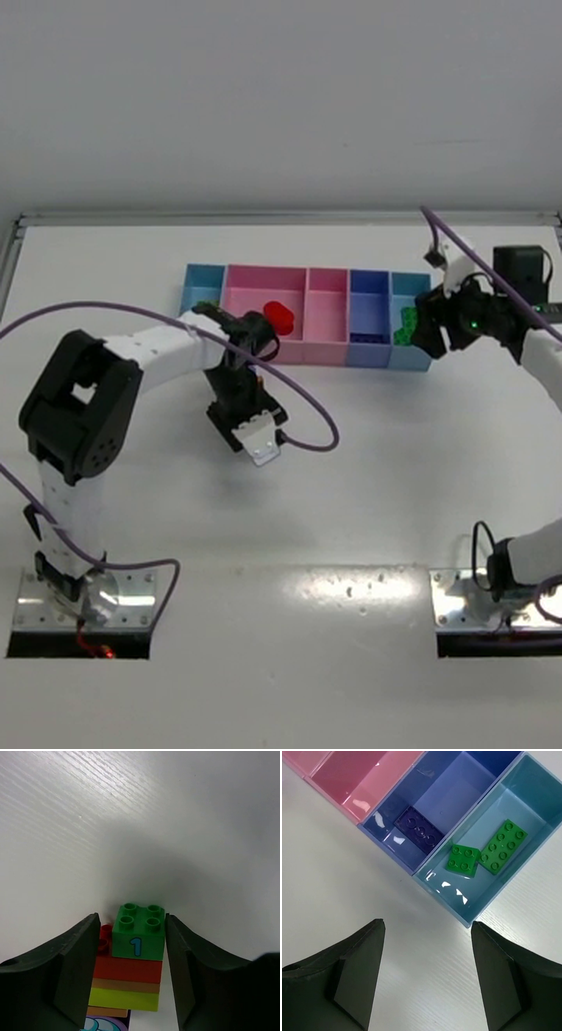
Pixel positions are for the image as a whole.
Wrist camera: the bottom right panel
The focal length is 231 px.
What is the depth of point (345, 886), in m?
0.300
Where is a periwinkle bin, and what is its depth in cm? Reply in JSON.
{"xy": [455, 792], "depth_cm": 29.1}
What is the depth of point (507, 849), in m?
0.277
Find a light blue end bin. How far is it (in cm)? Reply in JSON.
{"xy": [542, 803], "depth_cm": 26.0}
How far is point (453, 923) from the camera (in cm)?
29.3
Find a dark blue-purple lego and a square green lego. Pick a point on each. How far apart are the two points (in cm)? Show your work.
Dark blue-purple lego: pixel (419, 829), depth: about 28.5 cm
Square green lego: pixel (463, 859), depth: about 26.7 cm
Offset in the image plane: about 6.5 cm
Depth offset = 28.5 - 26.7 = 1.8 cm
Total distance = sqrt(offset in the image plane^2 + depth offset^2) = sqrt(6.5^2 + 1.8^2) = 6.7 cm
